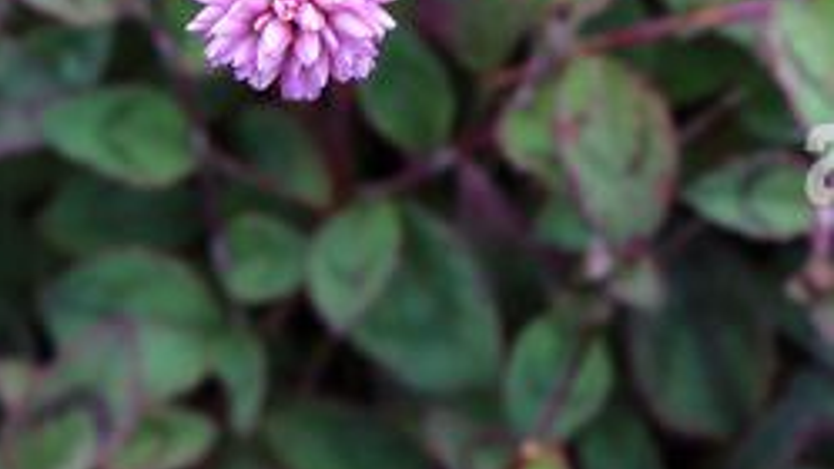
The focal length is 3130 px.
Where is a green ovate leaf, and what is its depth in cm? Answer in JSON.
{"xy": [614, 149], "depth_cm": 19.2}
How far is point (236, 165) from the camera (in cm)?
20.1
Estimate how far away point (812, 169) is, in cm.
19.3
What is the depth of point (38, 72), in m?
0.21
